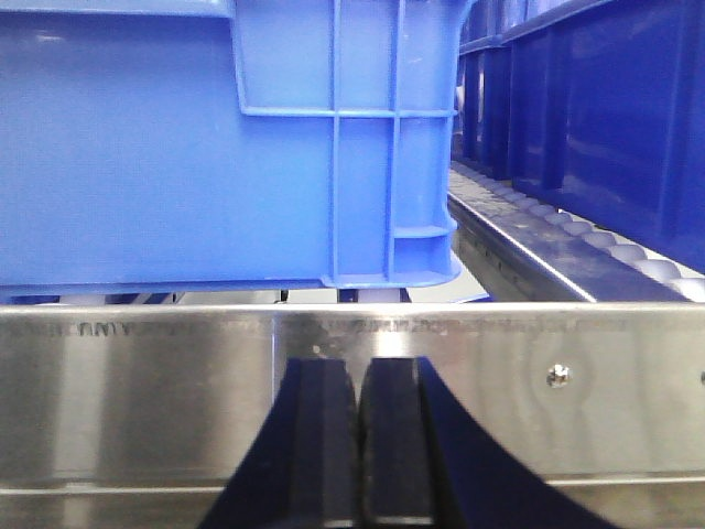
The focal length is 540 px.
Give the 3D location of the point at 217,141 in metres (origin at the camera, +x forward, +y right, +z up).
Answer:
(0.249, -0.061, 0.048)

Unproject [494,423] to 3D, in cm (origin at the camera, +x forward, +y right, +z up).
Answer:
(21.0, 5.5, -6.8)

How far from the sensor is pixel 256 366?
210mm

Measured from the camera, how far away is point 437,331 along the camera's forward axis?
21.3cm

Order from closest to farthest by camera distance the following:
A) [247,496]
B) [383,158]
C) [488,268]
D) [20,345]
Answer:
[247,496] → [20,345] → [383,158] → [488,268]

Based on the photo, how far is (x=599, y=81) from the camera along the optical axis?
40.6 centimetres

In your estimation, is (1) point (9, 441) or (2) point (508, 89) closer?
(1) point (9, 441)

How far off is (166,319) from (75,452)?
60 mm

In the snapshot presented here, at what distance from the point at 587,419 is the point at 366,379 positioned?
0.144 meters

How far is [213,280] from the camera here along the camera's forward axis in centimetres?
27.2

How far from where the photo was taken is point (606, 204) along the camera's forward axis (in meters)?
0.405

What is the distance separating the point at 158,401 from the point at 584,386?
6.34 inches

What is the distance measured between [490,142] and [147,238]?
0.502 metres

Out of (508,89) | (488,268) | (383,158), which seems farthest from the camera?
(508,89)

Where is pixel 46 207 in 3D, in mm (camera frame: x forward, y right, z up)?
(253, -141, 18)

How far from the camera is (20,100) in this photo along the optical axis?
0.238m

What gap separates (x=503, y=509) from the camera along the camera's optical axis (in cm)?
6.4

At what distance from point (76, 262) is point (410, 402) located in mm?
222

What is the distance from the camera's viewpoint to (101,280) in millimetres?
267

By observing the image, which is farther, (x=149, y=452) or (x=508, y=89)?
(x=508, y=89)

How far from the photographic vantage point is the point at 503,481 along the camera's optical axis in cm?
7.1

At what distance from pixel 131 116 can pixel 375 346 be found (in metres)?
0.147

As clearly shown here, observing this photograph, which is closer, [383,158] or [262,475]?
[262,475]
